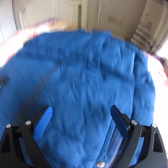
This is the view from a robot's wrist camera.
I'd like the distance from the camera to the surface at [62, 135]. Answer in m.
About 0.09 metres from the camera.

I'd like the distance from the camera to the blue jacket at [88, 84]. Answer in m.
About 0.14 metres from the camera.

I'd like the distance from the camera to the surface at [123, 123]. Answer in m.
About 0.07 metres from the camera.

